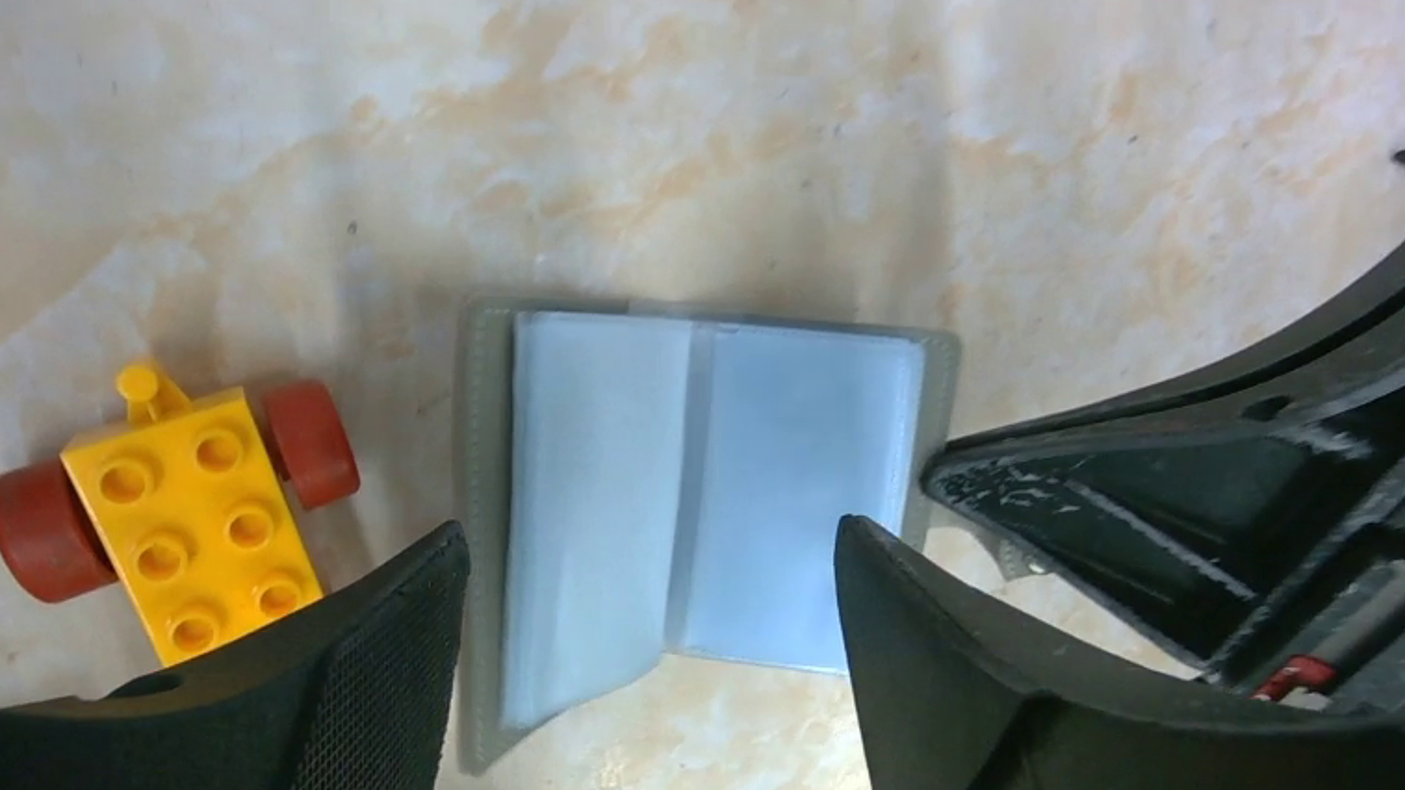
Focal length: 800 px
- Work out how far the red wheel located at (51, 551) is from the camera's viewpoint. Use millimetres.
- 144 mm
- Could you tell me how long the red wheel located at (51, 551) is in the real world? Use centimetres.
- 2.5 cm
